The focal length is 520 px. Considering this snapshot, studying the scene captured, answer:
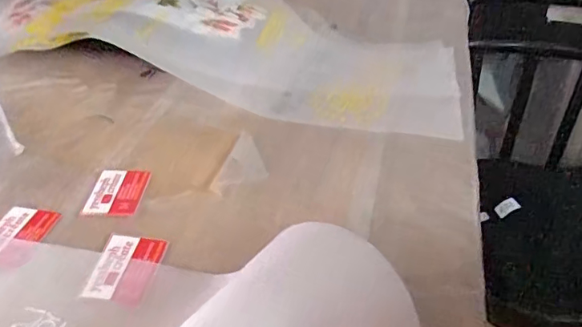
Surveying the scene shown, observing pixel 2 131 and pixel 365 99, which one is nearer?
pixel 2 131

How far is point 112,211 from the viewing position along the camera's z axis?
1.200ft

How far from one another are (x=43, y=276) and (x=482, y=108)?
896 mm

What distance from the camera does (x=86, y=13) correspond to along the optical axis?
53.2 centimetres

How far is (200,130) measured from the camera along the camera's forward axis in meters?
0.448

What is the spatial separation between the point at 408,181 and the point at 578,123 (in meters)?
0.719

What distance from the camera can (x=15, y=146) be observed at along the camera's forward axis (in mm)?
423

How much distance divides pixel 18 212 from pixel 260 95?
232 mm

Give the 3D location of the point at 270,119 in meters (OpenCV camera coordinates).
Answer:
(-0.019, -0.041, 0.476)

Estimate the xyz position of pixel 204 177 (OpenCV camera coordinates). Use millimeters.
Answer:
(-67, 11, 402)

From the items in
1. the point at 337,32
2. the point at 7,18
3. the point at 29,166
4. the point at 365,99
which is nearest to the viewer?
the point at 29,166

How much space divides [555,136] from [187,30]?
75.5 centimetres

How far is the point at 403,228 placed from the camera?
1.173 ft

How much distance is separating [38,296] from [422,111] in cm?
34.9

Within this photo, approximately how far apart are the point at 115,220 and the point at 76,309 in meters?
0.073

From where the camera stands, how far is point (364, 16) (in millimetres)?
668

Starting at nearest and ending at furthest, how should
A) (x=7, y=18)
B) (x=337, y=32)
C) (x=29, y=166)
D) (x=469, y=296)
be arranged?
(x=469, y=296) < (x=29, y=166) < (x=7, y=18) < (x=337, y=32)

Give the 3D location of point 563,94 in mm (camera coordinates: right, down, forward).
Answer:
(497, -125, 948)

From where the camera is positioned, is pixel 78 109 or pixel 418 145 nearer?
pixel 418 145

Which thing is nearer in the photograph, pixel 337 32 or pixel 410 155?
pixel 410 155

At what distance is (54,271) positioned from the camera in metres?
0.323

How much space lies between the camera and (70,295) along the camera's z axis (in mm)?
308

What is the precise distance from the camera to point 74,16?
0.529 metres
